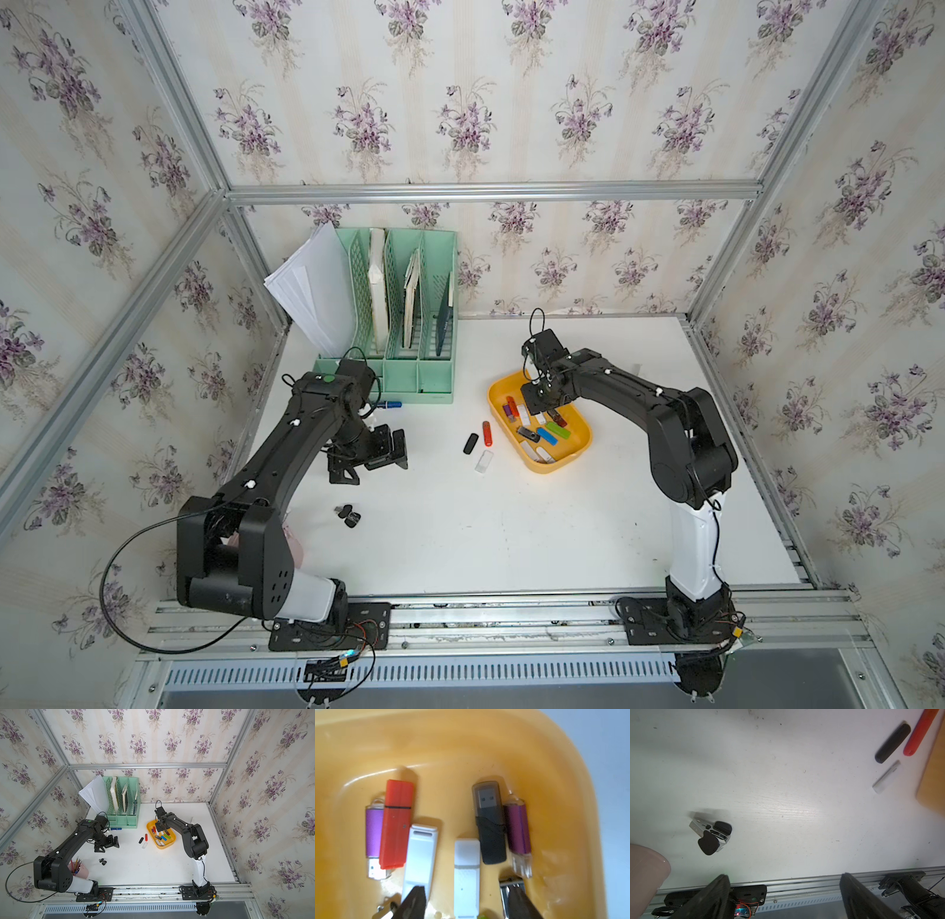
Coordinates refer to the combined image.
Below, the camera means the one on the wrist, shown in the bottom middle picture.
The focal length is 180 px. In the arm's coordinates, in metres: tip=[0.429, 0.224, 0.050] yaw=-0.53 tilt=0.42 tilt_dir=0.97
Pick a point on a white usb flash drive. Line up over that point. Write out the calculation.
White usb flash drive: at (466, 878)
Where the gripper would land: (461, 870)
Error right in the picture ~ 0.004 m
Error up in the picture ~ -0.005 m
Picture right, in the arm's axes = (cos(yaw), sin(yaw)) = (cos(-0.53), sin(-0.53)) = (0.863, -0.506)
Picture up, in the arm's axes = (-sin(yaw), cos(yaw)) = (0.506, 0.863)
Move = error right * picture right + error up * picture up = 0.004 * (0.863, -0.506) + (-0.005) * (0.506, 0.863) = (0.001, -0.006) m
Goal = tip + move = (0.429, 0.224) + (0.001, -0.006) = (0.430, 0.218) m
Length of the move = sqrt(0.001**2 + (-0.006)**2) = 0.006 m
Lined up to begin with (within 0.02 m)? 0.006 < 0.02, so yes
